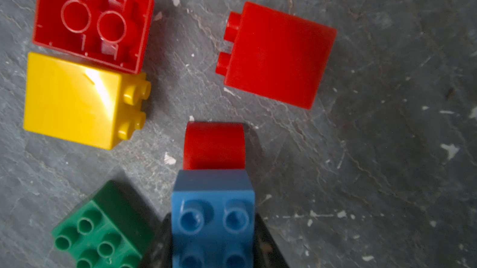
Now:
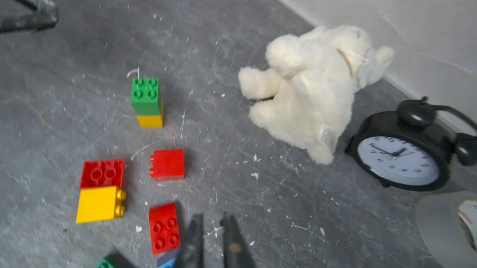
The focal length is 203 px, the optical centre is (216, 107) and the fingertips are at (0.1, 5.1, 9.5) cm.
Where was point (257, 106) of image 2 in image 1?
out of view
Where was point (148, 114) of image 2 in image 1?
out of view
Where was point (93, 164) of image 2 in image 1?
out of view
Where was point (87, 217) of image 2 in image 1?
[48, 130]
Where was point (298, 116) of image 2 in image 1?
out of view
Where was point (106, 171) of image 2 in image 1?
[102, 16]
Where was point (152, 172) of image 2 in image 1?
[224, 66]
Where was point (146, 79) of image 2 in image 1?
out of view
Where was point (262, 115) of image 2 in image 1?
out of view
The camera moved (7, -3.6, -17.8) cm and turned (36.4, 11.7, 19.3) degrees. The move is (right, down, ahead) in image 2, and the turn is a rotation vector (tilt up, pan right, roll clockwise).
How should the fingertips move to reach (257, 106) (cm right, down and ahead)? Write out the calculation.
Match in image 1: out of view, so can't triangulate
Depth ≈ 31.8 cm
Right of the camera = (x - centre x) · depth / focal length = (257 - 216) · 31.8 / 203 = 6.4 cm
Down from the camera = (y - centre y) · depth / focal length = (106 - 107) · 31.8 / 203 = -0.2 cm
Offset = (right, down, depth) - fingertips = (6.4, -0.2, 31.8) - (0.1, 5.1, 9.5) = (6.3, -5.3, 22.3) cm
Would closing now pinch that exact spot? no
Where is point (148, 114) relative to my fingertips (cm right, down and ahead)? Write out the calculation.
Match in image 1: out of view, so can't triangulate
Depth ≈ 27.0 cm
Right of the camera = (x - centre x) · depth / focal length = (148 - 216) · 27.0 / 203 = -9.0 cm
Down from the camera = (y - centre y) · depth / focal length = (114 - 107) · 27.0 / 203 = 0.9 cm
Offset = (right, down, depth) - fingertips = (-9.0, 0.9, 27.0) - (0.1, 5.1, 9.5) = (-9.1, -4.2, 17.5) cm
Would closing now pinch that exact spot? no
